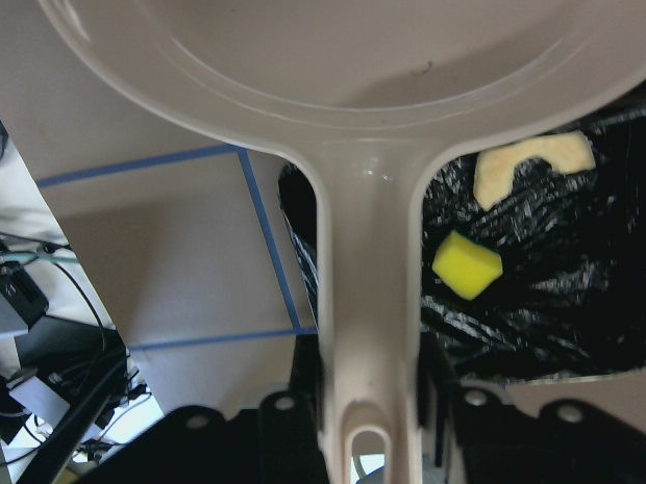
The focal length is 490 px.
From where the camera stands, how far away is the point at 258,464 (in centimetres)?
8.3

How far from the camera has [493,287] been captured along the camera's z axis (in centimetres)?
49.1

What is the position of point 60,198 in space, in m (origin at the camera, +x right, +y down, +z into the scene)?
(-0.288, -0.048, 0.541)

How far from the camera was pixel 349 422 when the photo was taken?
14.4 cm

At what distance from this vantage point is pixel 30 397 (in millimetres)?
732

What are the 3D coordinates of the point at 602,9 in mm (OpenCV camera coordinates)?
(97, -81, 167)

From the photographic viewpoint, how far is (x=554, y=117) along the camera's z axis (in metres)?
0.148

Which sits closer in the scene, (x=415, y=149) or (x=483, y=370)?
(x=415, y=149)

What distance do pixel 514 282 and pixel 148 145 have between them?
0.396 m

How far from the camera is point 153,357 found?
0.673m

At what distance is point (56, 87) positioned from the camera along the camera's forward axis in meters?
0.479

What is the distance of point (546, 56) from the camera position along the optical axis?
17.6 cm

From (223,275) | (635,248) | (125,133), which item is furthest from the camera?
(223,275)

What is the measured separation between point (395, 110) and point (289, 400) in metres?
0.116

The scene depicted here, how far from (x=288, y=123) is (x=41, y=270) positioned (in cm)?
66.4

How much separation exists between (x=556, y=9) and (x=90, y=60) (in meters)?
0.158

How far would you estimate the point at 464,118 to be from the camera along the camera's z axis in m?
0.170

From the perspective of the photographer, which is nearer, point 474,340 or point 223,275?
point 474,340

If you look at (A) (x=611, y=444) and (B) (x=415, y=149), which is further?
(B) (x=415, y=149)

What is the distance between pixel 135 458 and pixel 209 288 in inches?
20.06

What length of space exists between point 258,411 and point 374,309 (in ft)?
0.165

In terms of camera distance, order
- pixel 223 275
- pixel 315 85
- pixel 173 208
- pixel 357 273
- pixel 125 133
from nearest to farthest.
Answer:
pixel 357 273 → pixel 315 85 → pixel 125 133 → pixel 173 208 → pixel 223 275

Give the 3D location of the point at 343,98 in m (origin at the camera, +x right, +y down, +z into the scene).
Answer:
(0.008, -0.055, 0.187)
